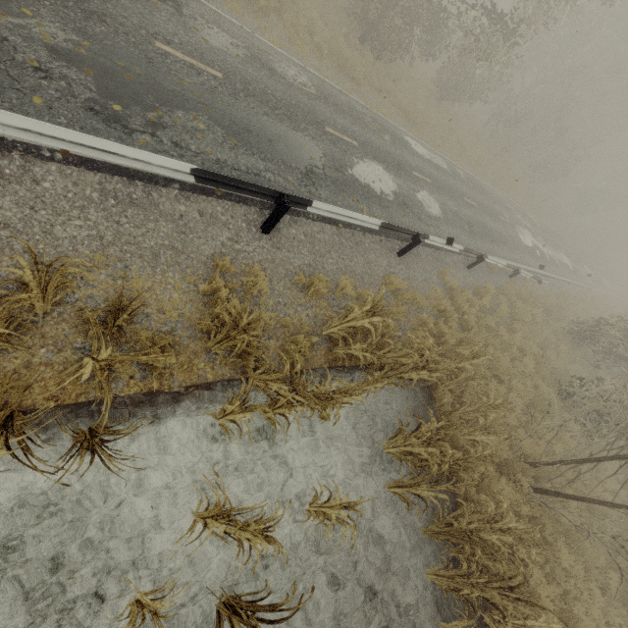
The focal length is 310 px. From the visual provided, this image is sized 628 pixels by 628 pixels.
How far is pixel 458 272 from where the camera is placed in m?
12.5

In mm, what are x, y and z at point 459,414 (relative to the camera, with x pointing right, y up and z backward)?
(3839, -2650, -8273)

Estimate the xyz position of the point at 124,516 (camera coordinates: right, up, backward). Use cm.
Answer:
(-229, -245, -379)

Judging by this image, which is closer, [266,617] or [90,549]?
[90,549]

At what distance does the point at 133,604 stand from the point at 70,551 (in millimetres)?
905

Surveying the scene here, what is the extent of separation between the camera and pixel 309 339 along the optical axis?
19.9 feet

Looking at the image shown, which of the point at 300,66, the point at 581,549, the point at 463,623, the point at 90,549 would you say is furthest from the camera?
the point at 300,66

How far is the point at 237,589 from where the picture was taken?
13.5ft

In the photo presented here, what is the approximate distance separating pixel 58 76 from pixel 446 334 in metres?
10.0

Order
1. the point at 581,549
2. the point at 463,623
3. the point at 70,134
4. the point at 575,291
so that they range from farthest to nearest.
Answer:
the point at 575,291, the point at 581,549, the point at 463,623, the point at 70,134

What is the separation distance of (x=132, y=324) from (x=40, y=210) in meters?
1.98

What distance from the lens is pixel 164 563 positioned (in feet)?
12.5

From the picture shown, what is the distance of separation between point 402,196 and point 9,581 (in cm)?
1279

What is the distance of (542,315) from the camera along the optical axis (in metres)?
16.2

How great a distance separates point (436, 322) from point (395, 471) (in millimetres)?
4529

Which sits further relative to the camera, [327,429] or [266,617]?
[327,429]

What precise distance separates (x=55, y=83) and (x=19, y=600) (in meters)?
6.87

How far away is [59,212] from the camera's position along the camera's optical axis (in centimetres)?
443

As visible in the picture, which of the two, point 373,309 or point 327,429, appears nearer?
point 373,309

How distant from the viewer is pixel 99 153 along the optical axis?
4.39m

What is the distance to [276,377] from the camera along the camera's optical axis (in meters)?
4.61

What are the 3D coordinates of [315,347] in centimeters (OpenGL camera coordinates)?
(3, -68, -634)

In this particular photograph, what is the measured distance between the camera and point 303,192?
799cm
